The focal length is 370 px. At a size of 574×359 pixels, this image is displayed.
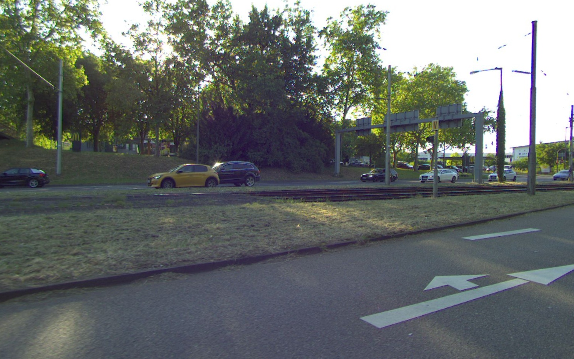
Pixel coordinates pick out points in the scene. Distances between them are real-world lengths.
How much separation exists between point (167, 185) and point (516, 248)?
648 inches

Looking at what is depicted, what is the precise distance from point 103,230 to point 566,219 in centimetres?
1266

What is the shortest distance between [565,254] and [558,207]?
31.3ft

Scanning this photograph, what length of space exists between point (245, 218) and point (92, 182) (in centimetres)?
2634

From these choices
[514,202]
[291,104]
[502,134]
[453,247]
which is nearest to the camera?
[453,247]

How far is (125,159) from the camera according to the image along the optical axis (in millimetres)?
37098

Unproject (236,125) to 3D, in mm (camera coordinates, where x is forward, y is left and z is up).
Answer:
(42640, 5849, 6013)

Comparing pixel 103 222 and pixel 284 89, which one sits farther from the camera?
pixel 284 89

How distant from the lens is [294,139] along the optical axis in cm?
4744

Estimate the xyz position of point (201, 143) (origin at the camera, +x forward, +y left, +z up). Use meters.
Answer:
(41.84, 9.83, 3.95)

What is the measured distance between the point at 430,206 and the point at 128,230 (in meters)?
9.45

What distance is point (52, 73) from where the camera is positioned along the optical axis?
109ft

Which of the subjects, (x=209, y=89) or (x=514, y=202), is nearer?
(x=514, y=202)

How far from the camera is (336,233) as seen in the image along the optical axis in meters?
7.42

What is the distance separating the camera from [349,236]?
705 centimetres

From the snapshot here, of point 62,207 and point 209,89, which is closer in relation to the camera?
point 62,207

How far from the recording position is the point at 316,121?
55.9 metres

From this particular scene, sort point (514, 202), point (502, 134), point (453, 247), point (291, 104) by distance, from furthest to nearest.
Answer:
point (291, 104) → point (502, 134) → point (514, 202) → point (453, 247)

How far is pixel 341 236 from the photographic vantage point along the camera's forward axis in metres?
7.21

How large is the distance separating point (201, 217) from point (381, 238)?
4242mm

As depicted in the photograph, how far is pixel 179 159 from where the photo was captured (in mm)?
40214

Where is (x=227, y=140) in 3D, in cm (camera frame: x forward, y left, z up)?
(4076, 666, 413)

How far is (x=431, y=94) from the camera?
5627 centimetres
